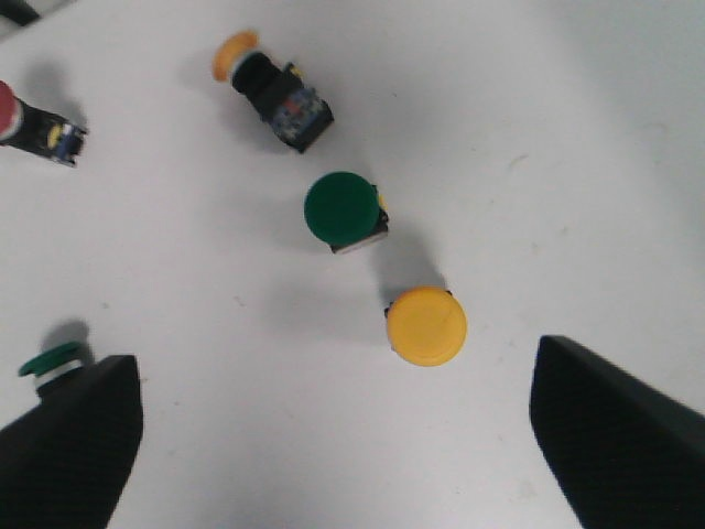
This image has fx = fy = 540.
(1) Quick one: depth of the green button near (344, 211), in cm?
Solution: 28.0
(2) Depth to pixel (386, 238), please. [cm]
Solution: 34.9
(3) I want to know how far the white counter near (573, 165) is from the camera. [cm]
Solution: 33.8
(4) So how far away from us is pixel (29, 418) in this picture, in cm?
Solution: 7.9
